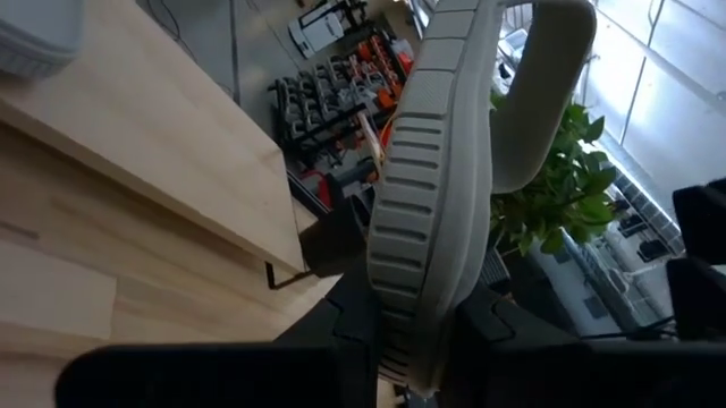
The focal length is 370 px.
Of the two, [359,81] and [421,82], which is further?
[359,81]

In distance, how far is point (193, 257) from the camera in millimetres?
323

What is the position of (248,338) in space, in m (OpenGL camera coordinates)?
(-0.110, -0.123, -0.345)

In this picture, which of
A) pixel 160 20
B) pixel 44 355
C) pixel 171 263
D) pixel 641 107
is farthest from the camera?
pixel 641 107

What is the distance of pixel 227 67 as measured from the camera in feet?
9.550

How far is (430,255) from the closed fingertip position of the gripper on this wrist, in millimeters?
36

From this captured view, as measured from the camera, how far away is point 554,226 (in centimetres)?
45.4

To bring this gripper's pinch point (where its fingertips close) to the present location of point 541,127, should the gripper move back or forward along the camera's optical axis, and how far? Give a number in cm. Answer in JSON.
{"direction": "forward", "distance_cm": 2.4}

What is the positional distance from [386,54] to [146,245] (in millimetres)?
3393

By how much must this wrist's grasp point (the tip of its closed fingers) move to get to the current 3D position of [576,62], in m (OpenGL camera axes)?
(0.060, 0.067, -0.011)

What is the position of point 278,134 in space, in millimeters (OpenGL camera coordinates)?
(-791, 673, -3349)

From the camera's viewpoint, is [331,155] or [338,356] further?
[331,155]

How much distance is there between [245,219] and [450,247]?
11.83 inches

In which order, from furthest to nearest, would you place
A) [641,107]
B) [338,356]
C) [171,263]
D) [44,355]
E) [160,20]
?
1. [641,107]
2. [160,20]
3. [171,263]
4. [44,355]
5. [338,356]

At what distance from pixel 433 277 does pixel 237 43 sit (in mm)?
3816

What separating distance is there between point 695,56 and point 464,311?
4.041 metres

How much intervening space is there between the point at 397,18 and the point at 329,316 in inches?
212.64

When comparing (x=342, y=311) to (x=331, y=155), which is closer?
(x=342, y=311)

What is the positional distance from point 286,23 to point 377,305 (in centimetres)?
574.9

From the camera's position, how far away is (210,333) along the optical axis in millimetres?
301

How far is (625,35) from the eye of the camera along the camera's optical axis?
3.469 metres

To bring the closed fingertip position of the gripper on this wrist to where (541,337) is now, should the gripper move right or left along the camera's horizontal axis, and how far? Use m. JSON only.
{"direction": "right", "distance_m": 0.018}

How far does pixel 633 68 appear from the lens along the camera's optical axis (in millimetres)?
3489

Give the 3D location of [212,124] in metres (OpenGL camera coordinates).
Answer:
(-0.151, 0.083, -0.363)

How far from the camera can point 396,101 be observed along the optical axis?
3.081m

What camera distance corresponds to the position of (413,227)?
77mm

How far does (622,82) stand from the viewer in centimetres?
366.7
